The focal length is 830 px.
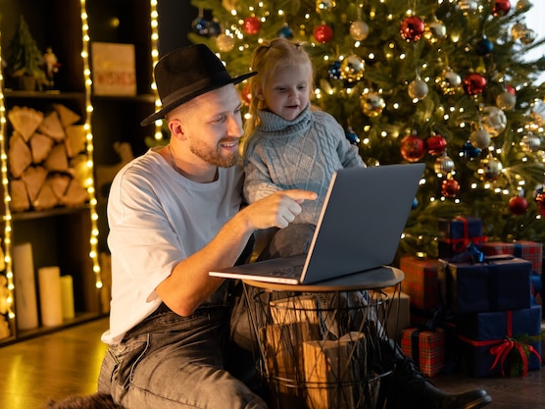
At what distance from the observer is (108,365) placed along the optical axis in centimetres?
231

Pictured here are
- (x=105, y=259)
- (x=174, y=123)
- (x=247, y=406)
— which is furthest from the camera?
(x=105, y=259)

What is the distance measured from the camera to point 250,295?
87.9 inches

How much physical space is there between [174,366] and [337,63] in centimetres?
190

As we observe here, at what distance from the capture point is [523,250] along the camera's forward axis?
338 centimetres

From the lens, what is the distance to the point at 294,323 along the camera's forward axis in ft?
6.74

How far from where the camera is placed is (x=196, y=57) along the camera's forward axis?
2.29 m

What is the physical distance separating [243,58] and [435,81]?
89 centimetres

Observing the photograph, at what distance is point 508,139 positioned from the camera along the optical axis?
3.76 meters

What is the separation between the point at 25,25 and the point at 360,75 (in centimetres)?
158

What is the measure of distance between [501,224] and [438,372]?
1.04 metres

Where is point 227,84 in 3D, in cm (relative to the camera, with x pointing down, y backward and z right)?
(-33, -229, -12)

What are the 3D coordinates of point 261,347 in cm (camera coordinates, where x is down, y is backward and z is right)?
(36, -207, -3)

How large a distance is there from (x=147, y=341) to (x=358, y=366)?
1.88 feet

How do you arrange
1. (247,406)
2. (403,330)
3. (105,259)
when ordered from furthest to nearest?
1. (105,259)
2. (403,330)
3. (247,406)

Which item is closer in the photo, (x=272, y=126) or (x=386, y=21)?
(x=272, y=126)

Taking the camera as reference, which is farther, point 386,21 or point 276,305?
point 386,21

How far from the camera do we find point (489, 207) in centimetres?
388

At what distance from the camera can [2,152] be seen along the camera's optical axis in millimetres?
3678

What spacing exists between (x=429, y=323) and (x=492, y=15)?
1.52 m

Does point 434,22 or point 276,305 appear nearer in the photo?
point 276,305

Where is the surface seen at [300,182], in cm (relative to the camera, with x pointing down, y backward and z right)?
(-7, -262, 9)

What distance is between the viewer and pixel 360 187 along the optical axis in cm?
179
